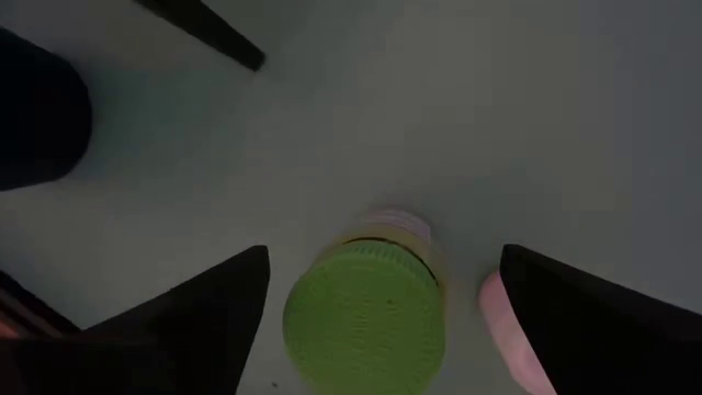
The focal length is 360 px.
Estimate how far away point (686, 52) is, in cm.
14.8
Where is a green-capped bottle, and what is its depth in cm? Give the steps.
Location: (368, 318)
Edges: (286, 301), (444, 301)
Size in the image = 444 - 286 = 158 px
Real size ≈ 4.0 cm
Depth = focal length × real size / size in the image = 360 × 4.0 / 158 = 9.1 cm
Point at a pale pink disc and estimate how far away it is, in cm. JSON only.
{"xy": [507, 328], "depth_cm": 13.6}
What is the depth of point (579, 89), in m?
0.16
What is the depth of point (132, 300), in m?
0.20
